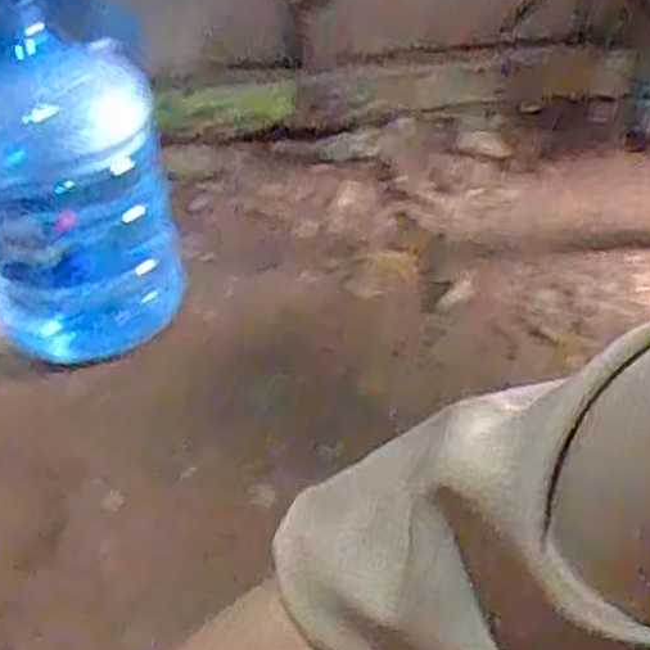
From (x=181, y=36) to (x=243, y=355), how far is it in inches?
26.43

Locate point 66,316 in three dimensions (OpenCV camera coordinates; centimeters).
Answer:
(-36.5, -1.1, 129.0)

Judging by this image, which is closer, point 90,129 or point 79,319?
point 90,129

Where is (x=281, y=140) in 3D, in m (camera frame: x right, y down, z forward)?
(-0.084, -0.352, 1.811)

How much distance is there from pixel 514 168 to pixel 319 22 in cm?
45.3

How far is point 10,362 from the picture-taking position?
140.6cm

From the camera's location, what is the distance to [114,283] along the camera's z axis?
1.277 metres

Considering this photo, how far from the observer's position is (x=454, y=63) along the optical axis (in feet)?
5.492

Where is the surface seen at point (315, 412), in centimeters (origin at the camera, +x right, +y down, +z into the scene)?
(-1.5, 13.1, 135.3)

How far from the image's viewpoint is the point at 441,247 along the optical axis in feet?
4.609

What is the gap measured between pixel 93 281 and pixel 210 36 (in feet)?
2.045

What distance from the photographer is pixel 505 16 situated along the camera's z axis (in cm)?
158.3

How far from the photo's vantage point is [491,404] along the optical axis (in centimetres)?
32.4

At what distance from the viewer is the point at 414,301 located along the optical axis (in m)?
1.321

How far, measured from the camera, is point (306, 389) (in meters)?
1.349

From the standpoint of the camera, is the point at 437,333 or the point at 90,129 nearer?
the point at 90,129

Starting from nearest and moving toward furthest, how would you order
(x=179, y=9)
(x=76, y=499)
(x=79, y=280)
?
(x=76, y=499) < (x=79, y=280) < (x=179, y=9)

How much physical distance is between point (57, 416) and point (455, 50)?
956 millimetres

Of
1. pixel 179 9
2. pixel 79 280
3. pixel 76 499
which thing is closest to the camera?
pixel 76 499

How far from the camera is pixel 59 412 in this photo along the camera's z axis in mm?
1211

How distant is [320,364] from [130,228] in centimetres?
33.0

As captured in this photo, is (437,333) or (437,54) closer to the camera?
(437,333)

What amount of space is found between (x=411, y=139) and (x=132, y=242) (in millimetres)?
681
